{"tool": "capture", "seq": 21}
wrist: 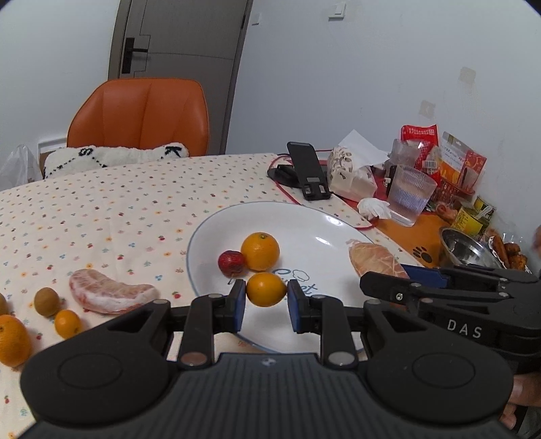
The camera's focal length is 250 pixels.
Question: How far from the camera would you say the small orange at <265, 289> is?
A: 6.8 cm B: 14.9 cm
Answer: B

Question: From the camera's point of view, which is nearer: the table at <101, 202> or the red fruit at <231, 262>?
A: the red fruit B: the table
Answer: A

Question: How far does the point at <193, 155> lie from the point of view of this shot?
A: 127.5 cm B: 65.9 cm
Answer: B

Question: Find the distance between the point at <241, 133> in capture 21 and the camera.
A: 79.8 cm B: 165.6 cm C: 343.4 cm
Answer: B

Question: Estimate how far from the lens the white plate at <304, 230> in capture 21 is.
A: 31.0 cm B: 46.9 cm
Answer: A

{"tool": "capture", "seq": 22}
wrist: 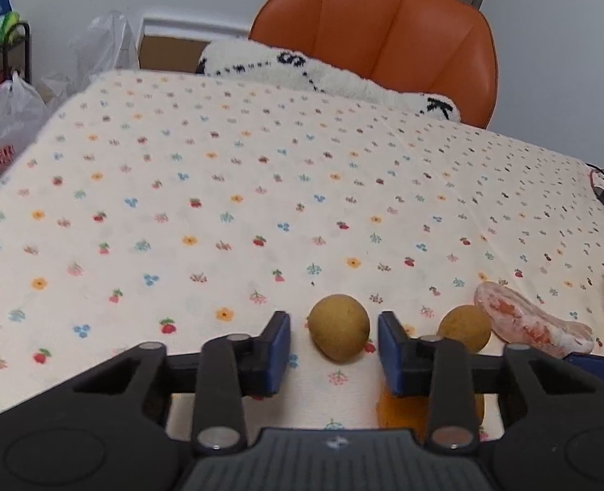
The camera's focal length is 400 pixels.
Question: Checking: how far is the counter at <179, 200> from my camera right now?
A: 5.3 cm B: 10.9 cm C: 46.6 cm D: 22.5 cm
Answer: D

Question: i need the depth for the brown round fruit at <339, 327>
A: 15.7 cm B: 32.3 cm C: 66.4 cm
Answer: A

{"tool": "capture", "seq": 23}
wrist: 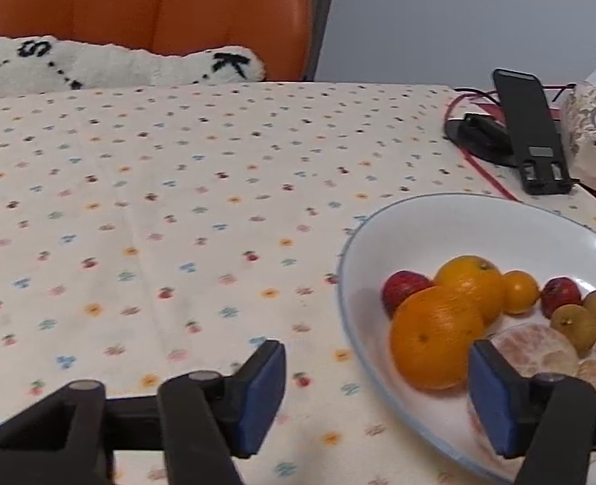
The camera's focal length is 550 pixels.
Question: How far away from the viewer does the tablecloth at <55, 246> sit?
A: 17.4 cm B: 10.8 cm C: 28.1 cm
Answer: C

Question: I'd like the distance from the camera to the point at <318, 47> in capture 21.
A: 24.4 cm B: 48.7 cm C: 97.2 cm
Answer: C

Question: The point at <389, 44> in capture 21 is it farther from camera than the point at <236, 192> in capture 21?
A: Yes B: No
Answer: A

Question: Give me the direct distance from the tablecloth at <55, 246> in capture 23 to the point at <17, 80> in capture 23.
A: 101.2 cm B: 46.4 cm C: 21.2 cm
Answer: B

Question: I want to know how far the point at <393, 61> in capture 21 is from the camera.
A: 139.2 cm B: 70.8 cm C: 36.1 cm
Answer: B

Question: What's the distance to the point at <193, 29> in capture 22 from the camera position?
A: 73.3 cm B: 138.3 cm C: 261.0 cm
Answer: B

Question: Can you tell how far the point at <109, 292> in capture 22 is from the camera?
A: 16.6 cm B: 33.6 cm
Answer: A

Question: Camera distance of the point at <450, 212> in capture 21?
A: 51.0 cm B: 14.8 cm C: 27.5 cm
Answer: A

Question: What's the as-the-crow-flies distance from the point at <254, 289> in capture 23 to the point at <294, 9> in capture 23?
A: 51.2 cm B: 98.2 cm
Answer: A

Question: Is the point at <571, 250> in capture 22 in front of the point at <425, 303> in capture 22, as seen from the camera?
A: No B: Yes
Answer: A

